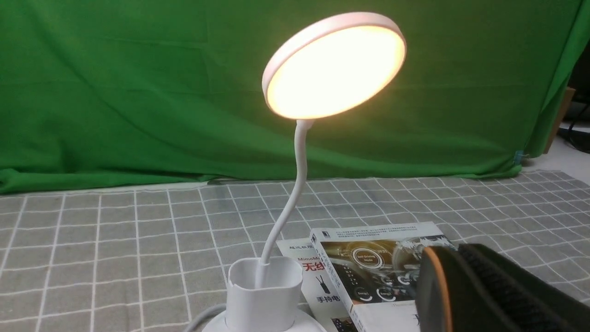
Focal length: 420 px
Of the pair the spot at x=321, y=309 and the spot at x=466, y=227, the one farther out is the spot at x=466, y=227.
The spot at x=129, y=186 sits 65 centimetres from the camera.
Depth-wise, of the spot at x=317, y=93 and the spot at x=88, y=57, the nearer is the spot at x=317, y=93.
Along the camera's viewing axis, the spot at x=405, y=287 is 47 centimetres out.
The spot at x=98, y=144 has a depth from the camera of 64 centimetres.
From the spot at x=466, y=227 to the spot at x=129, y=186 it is 54 centimetres.
